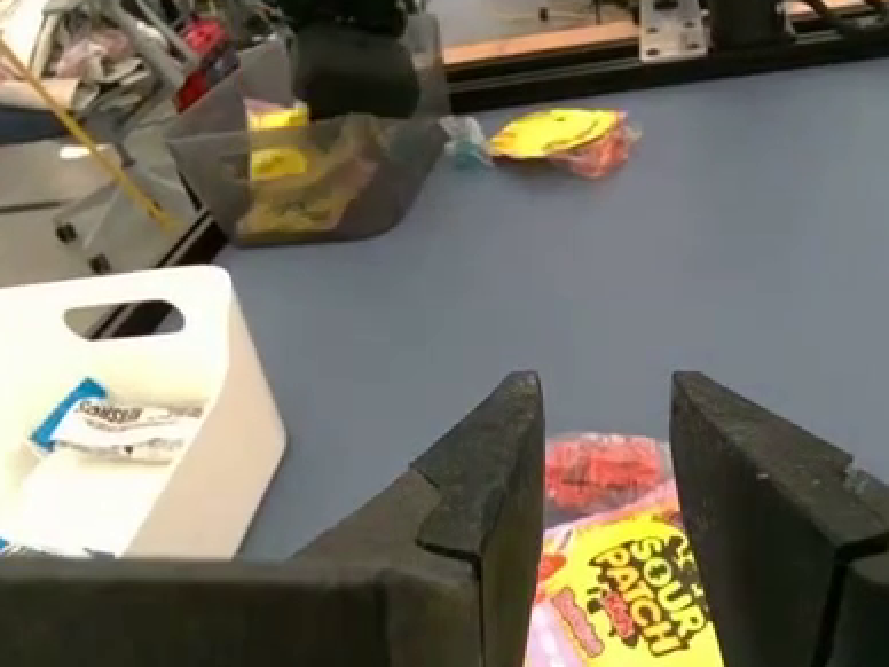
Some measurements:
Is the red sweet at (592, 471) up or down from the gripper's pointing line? Go down.
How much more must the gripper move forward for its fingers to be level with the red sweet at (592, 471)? Approx. 13.6 centimetres.
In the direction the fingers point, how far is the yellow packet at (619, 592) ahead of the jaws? 8.6 centimetres from the fingertips.
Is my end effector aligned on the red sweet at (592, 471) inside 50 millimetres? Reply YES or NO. NO
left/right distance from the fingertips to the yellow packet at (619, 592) Around 1.3 centimetres right.
